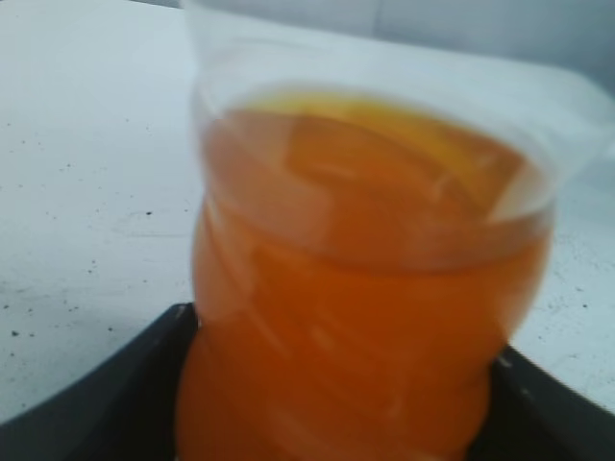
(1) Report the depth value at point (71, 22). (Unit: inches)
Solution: Approx. 15 in.
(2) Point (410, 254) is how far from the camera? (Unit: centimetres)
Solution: Approx. 18 cm.
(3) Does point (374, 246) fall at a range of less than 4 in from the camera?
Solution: Nope.
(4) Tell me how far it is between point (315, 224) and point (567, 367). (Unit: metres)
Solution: Approx. 0.10 m.
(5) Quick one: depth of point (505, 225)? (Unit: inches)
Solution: Approx. 9 in.
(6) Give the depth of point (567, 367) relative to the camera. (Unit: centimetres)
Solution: Approx. 15 cm.
